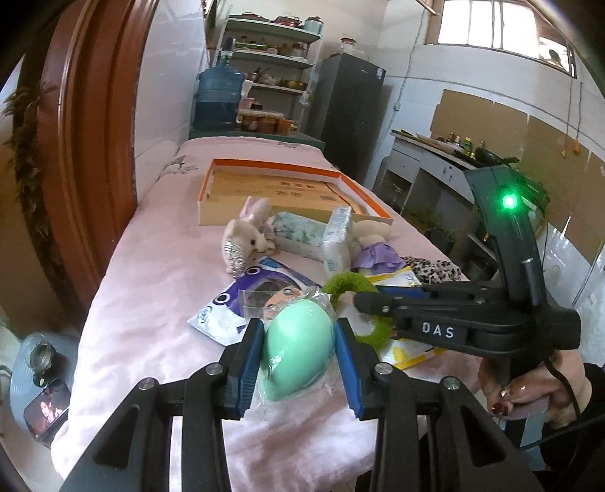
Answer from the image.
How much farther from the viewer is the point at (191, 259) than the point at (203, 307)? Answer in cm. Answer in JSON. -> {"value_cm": 5.7}
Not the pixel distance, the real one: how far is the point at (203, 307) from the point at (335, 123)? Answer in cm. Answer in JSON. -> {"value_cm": 245.2}
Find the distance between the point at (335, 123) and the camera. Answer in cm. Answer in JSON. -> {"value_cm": 206.6}
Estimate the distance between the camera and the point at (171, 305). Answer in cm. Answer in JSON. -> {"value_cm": 17.3}
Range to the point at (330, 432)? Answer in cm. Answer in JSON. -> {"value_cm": 11.7}
